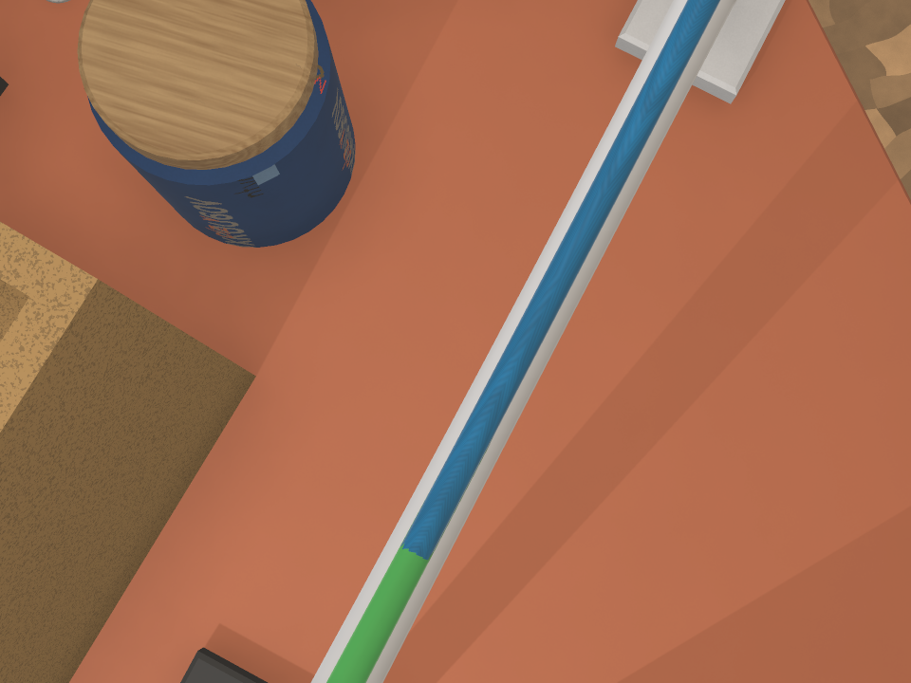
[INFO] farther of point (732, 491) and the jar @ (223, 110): point (732, 491)
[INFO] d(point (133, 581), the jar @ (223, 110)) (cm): 21
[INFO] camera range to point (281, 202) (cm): 44
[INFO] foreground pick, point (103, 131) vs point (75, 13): point (103, 131)
